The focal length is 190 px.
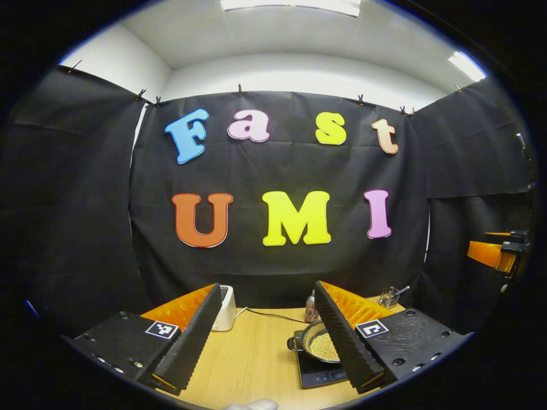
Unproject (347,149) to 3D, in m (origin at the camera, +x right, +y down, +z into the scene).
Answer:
(0.389, -0.333, 0.865)

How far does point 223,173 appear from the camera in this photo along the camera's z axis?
80.4 cm

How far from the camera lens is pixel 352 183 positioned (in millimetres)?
856

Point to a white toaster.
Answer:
(224, 307)

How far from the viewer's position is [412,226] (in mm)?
790

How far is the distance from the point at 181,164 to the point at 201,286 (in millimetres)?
688

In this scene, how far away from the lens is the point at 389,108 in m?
0.877

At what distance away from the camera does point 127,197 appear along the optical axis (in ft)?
2.356

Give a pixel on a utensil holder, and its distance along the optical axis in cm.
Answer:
(391, 296), 58.3 cm

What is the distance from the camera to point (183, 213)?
30.70 inches

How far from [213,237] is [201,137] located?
55.6 cm

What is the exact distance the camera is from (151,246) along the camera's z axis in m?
0.754

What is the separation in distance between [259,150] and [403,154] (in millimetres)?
827

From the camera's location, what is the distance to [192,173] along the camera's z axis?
2.587ft

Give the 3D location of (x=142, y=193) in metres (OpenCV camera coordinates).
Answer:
(-0.668, -0.068, 0.755)

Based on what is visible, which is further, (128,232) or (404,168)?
(404,168)

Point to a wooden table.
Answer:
(250, 352)

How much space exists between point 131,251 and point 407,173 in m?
1.579

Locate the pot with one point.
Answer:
[319, 345]

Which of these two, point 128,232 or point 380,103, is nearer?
point 128,232
